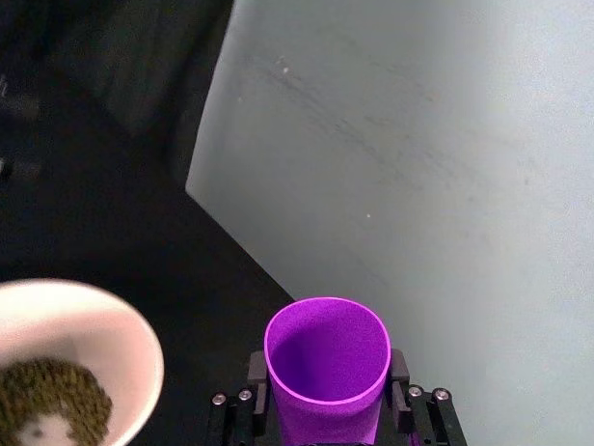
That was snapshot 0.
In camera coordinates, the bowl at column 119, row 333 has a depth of 10.8 inches.
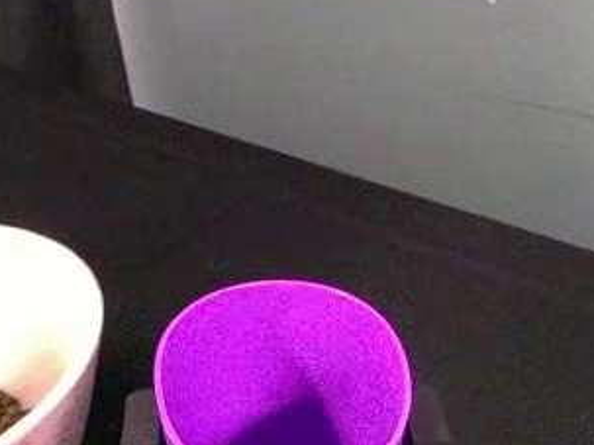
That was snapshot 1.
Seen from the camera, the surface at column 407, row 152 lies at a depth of 31.3 inches.
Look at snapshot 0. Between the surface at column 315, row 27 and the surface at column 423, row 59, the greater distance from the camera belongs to the surface at column 315, row 27.
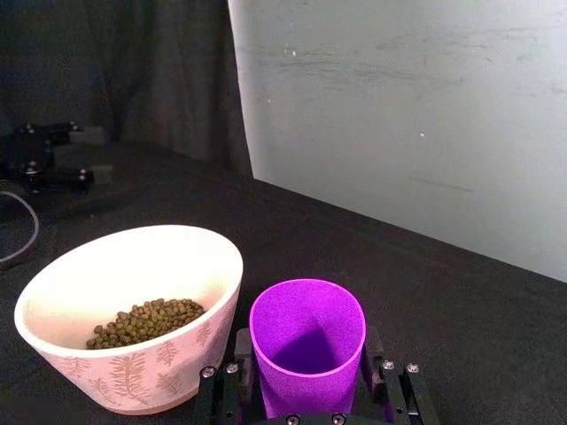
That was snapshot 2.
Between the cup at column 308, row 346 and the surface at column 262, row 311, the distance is 1.3 inches.
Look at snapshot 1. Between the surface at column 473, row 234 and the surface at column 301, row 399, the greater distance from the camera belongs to the surface at column 473, row 234.
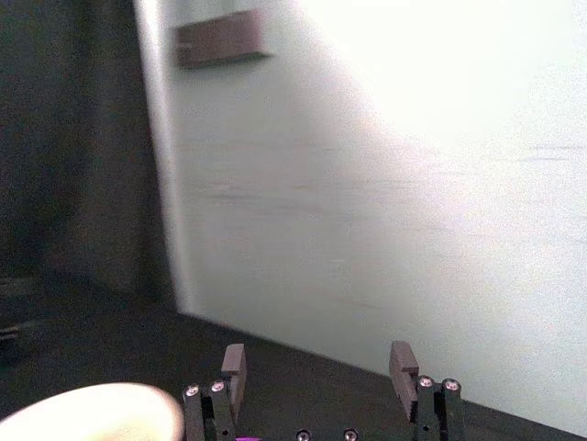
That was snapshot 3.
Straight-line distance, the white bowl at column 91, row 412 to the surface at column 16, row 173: 26.0 inches.
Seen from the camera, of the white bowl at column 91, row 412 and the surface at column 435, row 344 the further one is the surface at column 435, row 344.
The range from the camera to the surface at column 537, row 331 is 23.8 inches.
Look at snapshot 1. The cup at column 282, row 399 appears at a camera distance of 7.0 inches.
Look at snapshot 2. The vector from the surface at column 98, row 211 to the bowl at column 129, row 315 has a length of 10.7 inches.
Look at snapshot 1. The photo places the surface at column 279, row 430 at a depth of 7.1 inches.
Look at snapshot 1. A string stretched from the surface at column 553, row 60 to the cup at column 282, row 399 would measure 22.2 inches.
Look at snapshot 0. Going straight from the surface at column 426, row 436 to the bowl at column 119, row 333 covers 9.0 inches.
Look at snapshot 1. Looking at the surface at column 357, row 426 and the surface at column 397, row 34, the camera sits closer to the surface at column 357, row 426.
